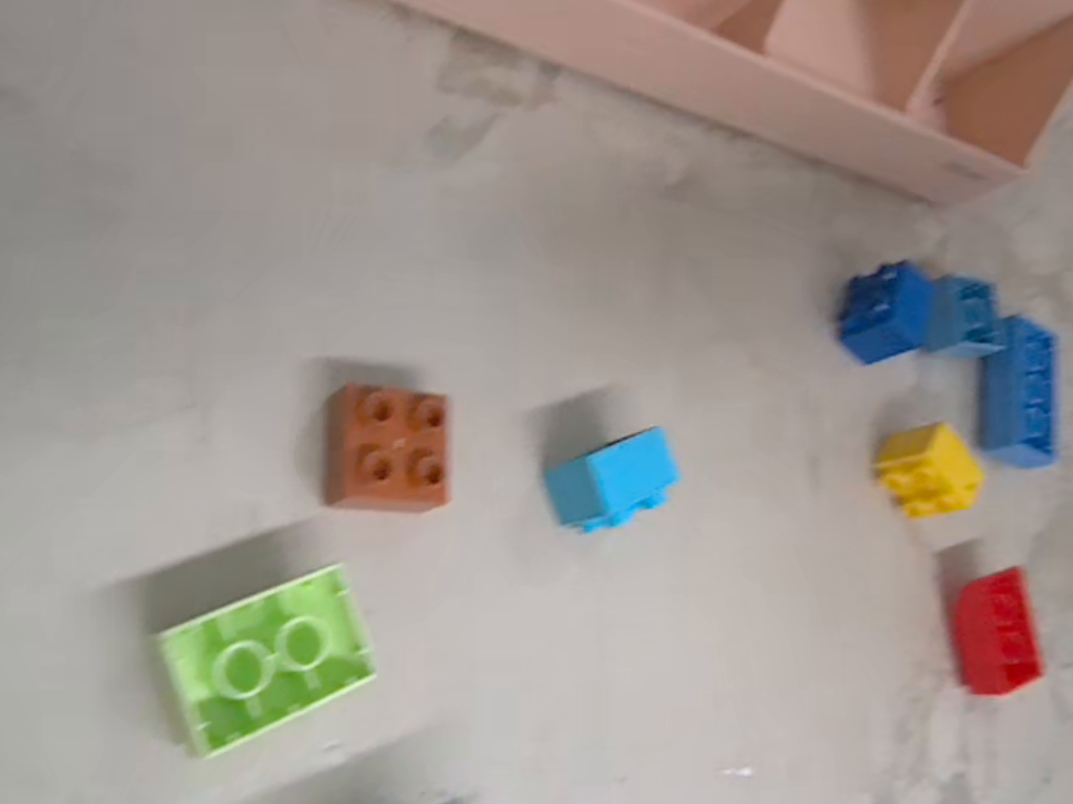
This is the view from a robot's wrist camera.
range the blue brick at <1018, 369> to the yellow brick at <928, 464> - 0.090 meters
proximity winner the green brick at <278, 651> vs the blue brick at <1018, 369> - the green brick
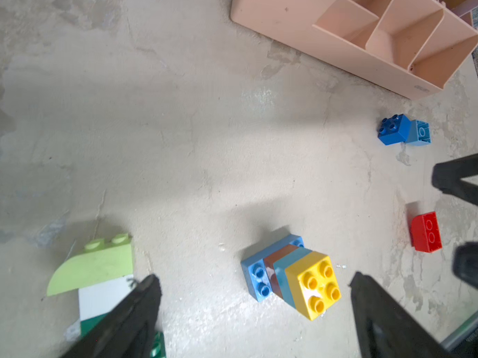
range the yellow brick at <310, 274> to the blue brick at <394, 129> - 0.236 meters
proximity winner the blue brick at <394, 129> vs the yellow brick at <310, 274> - the yellow brick
